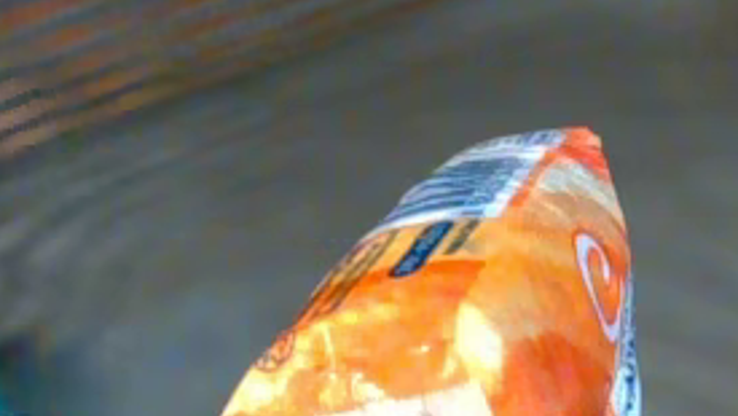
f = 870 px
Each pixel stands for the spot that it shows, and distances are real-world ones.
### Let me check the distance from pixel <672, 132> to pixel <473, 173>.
11.0 inches

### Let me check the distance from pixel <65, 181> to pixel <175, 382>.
3.4 inches

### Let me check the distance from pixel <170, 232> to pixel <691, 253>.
8.4 inches

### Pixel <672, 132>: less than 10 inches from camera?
No

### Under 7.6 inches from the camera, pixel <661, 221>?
No

